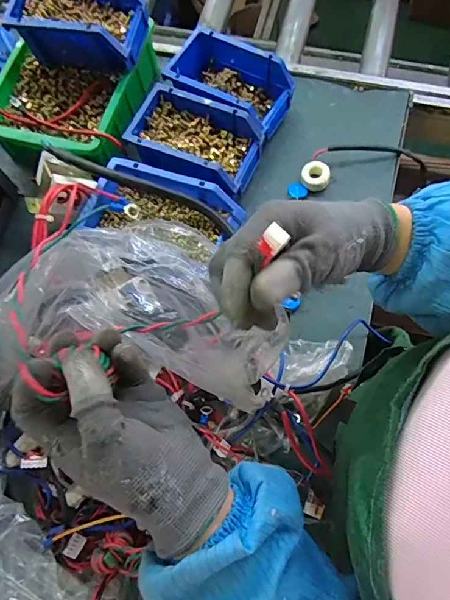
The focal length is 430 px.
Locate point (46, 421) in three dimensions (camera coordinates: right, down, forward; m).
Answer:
(-0.112, 0.077, 0.275)

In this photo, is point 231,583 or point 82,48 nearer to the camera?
point 231,583

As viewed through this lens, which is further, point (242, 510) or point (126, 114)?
point (126, 114)

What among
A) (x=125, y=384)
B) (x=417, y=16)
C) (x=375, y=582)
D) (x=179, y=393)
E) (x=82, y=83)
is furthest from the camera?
(x=417, y=16)

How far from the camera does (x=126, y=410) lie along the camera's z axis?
0.970 feet

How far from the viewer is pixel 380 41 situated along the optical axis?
2.538ft

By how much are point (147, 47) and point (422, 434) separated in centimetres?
66.3

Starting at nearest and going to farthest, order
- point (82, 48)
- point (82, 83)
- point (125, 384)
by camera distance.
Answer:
point (125, 384), point (82, 48), point (82, 83)

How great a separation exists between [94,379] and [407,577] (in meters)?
0.198

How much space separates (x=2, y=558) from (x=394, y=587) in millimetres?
383

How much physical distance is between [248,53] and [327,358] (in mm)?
449

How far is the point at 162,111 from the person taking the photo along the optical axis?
2.011ft

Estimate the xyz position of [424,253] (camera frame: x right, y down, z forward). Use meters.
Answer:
(0.150, -0.035, 0.318)

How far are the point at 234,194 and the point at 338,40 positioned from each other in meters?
1.418

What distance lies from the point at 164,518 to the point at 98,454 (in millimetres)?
56

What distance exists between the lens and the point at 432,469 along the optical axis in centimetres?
22.2

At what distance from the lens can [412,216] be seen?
31.5 centimetres

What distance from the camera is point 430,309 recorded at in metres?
0.326

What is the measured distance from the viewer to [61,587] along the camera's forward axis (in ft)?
1.420

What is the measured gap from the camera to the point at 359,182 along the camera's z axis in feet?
2.044

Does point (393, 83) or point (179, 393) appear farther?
point (393, 83)

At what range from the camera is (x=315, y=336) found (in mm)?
517

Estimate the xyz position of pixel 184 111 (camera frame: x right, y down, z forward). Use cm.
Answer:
(-5.4, -25.9, 61.3)
